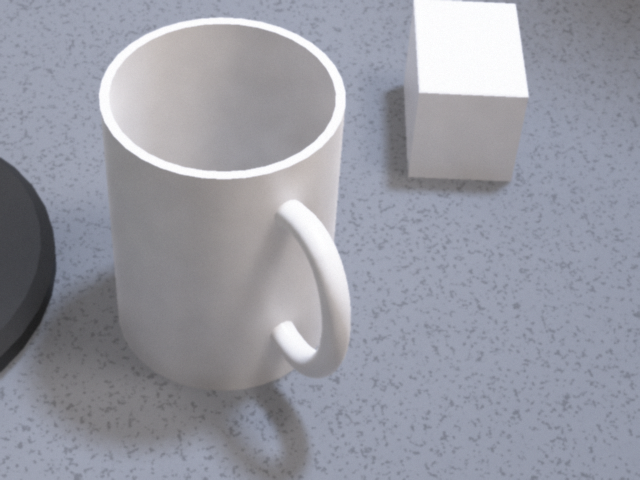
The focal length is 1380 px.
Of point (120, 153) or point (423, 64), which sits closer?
point (120, 153)

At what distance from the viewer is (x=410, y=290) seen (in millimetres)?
561

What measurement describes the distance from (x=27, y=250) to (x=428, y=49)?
188 millimetres

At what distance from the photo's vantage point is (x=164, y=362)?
1.700ft

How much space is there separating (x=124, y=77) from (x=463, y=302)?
0.168 meters

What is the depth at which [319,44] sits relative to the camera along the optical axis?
2.192ft

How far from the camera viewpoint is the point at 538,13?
69.4 cm

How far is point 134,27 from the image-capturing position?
0.670m

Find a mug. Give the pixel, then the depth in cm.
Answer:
(226,232), 45.9 cm

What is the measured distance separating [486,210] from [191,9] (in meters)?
0.190

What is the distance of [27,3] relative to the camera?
2.228 ft

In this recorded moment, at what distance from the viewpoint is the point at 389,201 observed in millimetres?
596

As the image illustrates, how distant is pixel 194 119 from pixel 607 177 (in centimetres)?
19.6

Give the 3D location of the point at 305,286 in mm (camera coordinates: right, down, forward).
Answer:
(-5, 17, 500)

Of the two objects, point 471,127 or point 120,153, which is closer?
point 120,153

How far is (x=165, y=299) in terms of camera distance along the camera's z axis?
1.610 feet

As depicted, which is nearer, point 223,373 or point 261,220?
point 261,220

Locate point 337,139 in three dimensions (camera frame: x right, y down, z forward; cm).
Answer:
(0.6, -3.4, 46.7)
